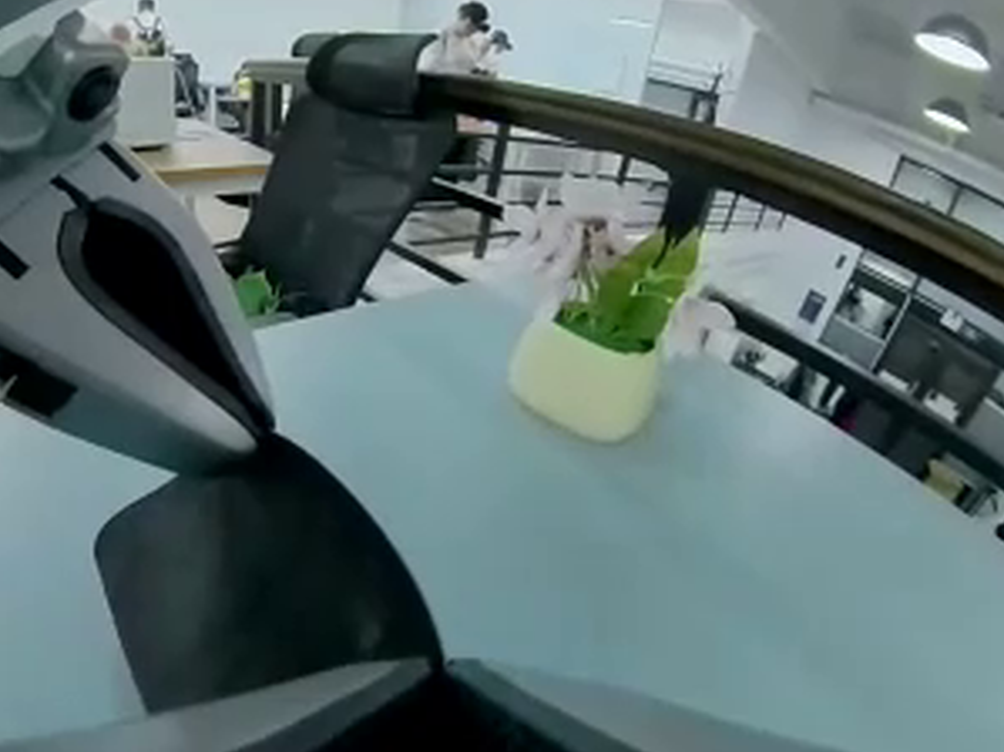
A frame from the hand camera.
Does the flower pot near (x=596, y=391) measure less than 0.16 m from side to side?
yes

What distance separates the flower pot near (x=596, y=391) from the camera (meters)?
0.377

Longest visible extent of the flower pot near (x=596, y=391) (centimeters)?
12.0

